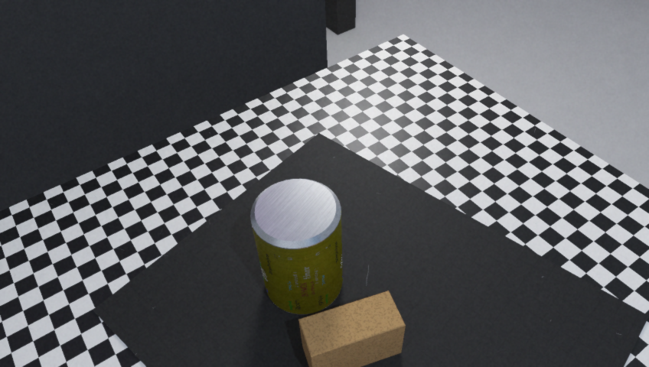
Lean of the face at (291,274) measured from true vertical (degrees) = 0
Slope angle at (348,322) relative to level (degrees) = 0
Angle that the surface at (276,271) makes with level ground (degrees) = 90
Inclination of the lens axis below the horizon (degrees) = 47
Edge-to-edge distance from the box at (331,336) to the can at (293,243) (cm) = 2.6
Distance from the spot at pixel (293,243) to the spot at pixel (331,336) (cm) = 8.0
